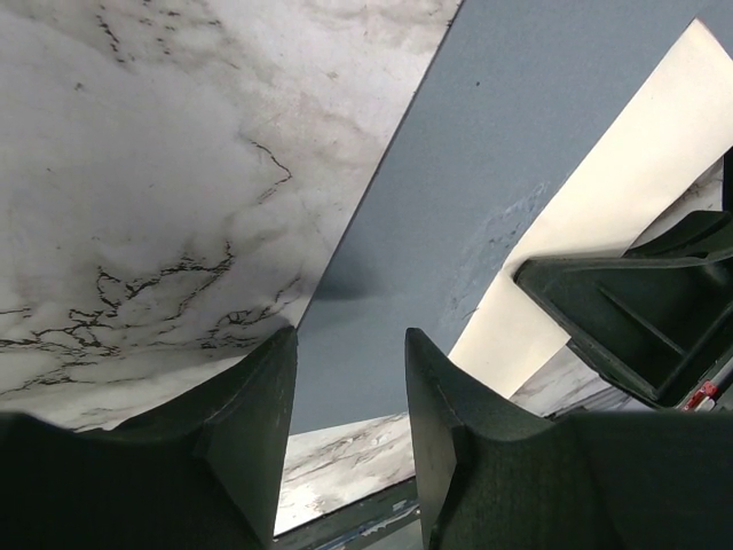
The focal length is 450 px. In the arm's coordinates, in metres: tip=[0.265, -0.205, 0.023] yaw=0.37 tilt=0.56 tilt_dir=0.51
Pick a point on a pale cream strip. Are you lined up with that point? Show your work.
Pale cream strip: at (672, 131)
Where the gripper would land: (332, 313)
Offset right in the picture ≈ 0.165 m
Offset up in the picture ≈ 0.027 m
Picture right, in the arm's axes = (cos(yaw), sin(yaw)) = (cos(0.37), sin(0.37)) = (0.932, 0.362)
Picture up, in the arm's axes = (-sin(yaw), cos(yaw)) = (-0.362, 0.932)
Move = offset right × picture right + offset up × picture up = 0.165 × (0.932, 0.362) + 0.027 × (-0.362, 0.932) = (0.144, 0.085) m
New position = tip + move = (0.265, -0.205) + (0.144, 0.085) = (0.409, -0.120) m
Distance to move = √(0.144² + 0.085²) = 0.167 m
Lined up (within 0.02 m)? 0.167 ≥ 0.02, so no
